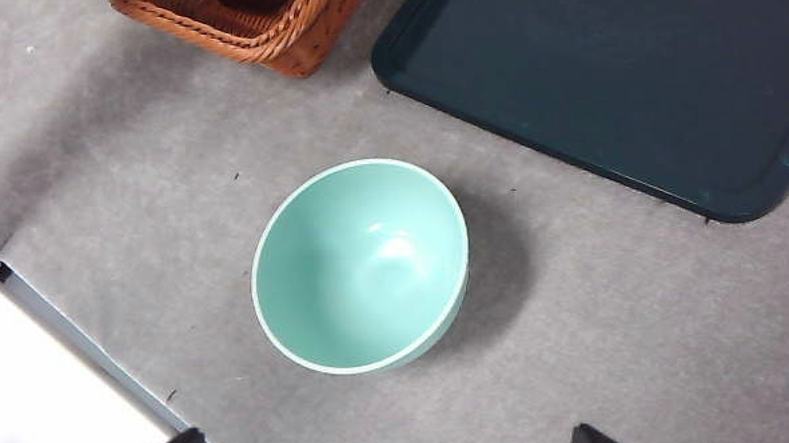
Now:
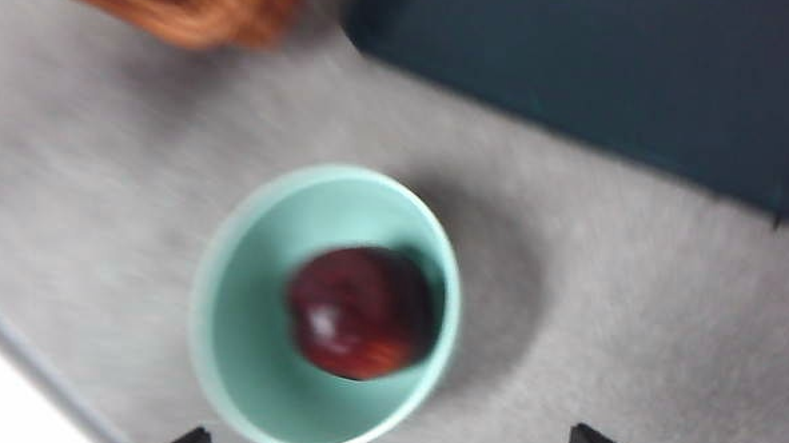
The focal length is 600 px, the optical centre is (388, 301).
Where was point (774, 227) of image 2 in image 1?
[705, 222]
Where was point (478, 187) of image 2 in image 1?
[478, 190]
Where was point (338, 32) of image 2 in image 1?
[366, 71]
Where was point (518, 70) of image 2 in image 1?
[512, 103]
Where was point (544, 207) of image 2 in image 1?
[530, 206]
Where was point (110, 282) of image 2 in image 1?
[154, 263]
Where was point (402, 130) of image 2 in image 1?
[417, 146]
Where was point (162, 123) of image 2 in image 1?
[209, 136]
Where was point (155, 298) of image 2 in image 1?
[195, 277]
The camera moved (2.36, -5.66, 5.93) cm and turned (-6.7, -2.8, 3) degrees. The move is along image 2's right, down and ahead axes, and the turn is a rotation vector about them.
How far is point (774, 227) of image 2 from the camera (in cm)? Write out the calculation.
Same point in image 1: (705, 222)
Lens distortion: small
Corrected for the turn = (705, 222) rotated by (6.7, 2.8, -3) degrees = (745, 128)
Disparity in y = 128 − 227 = -99 px
Pixels from centre = 128 − 301 = -173 px
Depth = (focal length × move down − pixels from centre × move ahead) ÷ disparity = (600 × (-5.66) − (-173) × 5.93) ÷ (-99) = (-3396 − (-1025.89)) ÷ (-99) = -2370.11 ÷ (-99) = 23.9 cm
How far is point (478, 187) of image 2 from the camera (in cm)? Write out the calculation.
Same point in image 1: (478, 190)
Lens distortion: small
Corrected for the turn = (478, 190) rotated by (6.7, 2.8, -3) degrees = (503, 109)
Disparity in y = 109 − 187 = -78 px
Pixels from centre = 109 − 301 = -192 px
Depth = (focal length × move down − pixels from centre × move ahead) ÷ disparity = (600 × (-5.66) − (-192) × 5.93) ÷ (-78) = (-3396 − (-1138.56)) ÷ (-78) = -2257.44 ÷ (-78) = 28.9 cm
